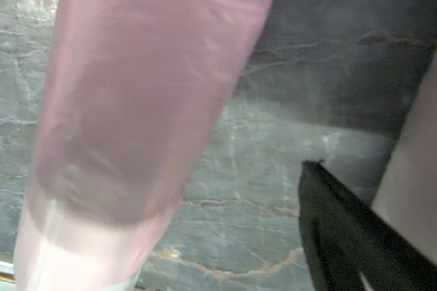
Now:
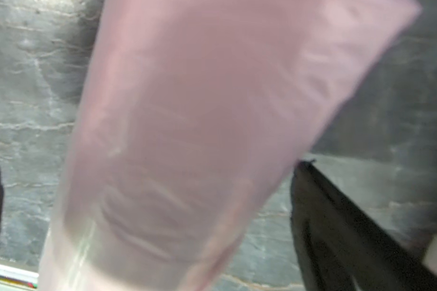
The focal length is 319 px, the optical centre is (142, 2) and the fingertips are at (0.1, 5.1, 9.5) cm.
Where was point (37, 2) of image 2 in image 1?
[15, 8]
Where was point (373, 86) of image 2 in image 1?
[301, 81]
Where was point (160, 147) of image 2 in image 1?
[103, 136]
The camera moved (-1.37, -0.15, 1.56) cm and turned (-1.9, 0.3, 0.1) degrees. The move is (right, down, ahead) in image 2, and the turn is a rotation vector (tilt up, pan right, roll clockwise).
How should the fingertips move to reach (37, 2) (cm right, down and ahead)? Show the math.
Same point in image 1: (15, 8)
Lens distortion: small
Corrected for the turn = (15, 8) rotated by (1.9, -0.3, -0.1) degrees = (13, -2)
Disparity in x = 13 − 37 = -24 px
Pixels from centre = 13 − 142 = -129 px
Depth = (focal length × move right − pixels from centre × move ahead) ÷ disparity = (319 × (-1.37) − (-129) × 1.56) ÷ (-24) = (-437.03 − (-201.24)) ÷ (-24) = -235.79 ÷ (-24) = 9.8 cm
Right of the camera = (x − centre x) × depth ÷ focal length = (37 − 142) × 9.8 ÷ 319 = -3.2 cm
Down from the camera = (y − centre y) × depth ÷ focal length = (2 − 2) × 9.8 ÷ 319 = 0.0 cm
From the fingertips = (right, down, depth) − fingertips = (-3.2, 0.0, 9.8) − (0.1, 5.1, 9.5) = (-3.3, -5.1, 0.3) cm
Would the fingertips close on that exact spot? no
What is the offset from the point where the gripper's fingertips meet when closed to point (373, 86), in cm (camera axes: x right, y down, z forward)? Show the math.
Same point in image 1: (301, 81)
Lens distortion: small
Corrected for the turn = (301, 81) rotated by (1.9, -0.3, -0.1) degrees = (298, 69)
Disparity in x = 298 − 373 = -75 px
Pixels from centre = 298 − 142 = 156 px
Depth = (focal length × move right − pixels from centre × move ahead) ÷ disparity = (319 × (-1.37) − 156 × 1.56) ÷ (-75) = (-437.03 − 243.36) ÷ (-75) = -680.39 ÷ (-75) = 9.1 cm
Right of the camera ≈ 6.6 cm
Down from the camera ≈ 2.2 cm
From the fingertips = (right, down, depth) − fingertips = (6.6, 2.2, 9.1) − (0.1, 5.1, 9.5) = (6.5, -2.9, -0.4) cm
Would the fingertips close on that exact spot? no
